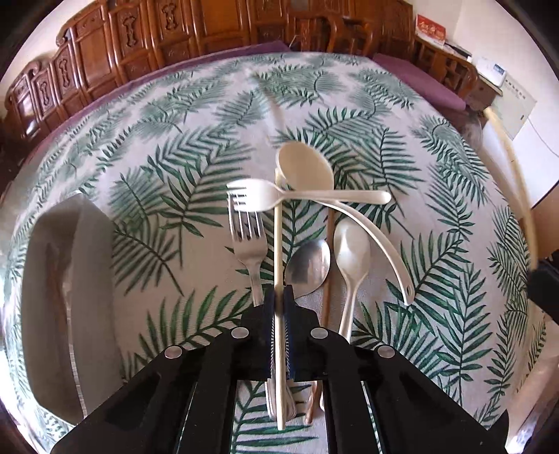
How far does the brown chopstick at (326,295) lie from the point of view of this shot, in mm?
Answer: About 151 millimetres
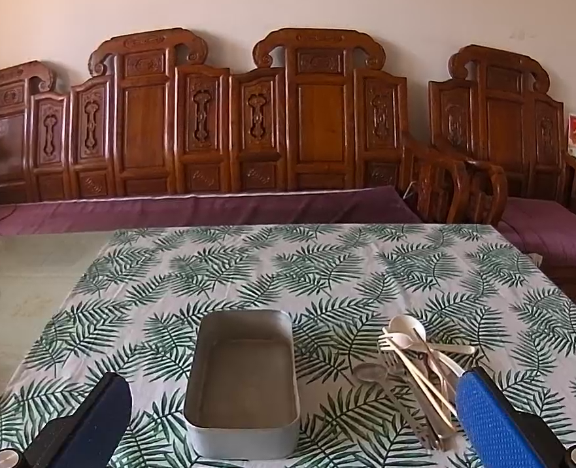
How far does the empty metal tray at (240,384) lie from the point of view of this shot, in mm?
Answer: About 483 millimetres
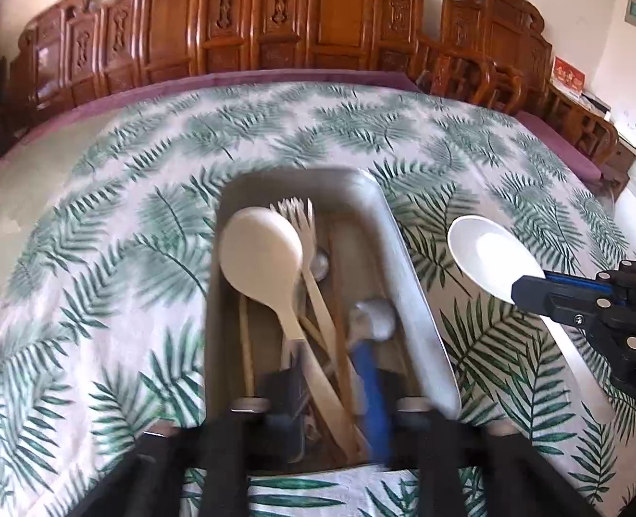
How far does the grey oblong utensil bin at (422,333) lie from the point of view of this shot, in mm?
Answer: About 159 millimetres
